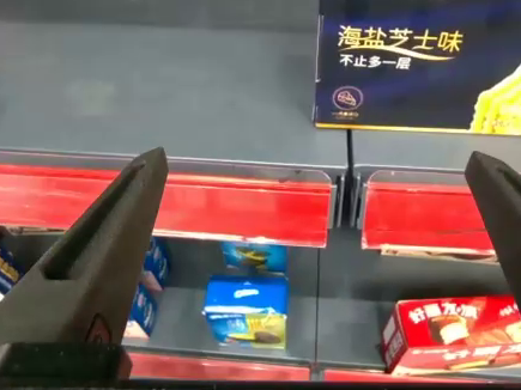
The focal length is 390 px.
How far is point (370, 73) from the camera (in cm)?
20.6
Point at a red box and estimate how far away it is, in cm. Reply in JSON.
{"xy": [454, 334], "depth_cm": 44.5}
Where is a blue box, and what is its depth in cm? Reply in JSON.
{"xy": [247, 300], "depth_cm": 45.2}
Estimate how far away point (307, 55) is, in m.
0.28
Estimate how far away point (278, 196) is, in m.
0.22
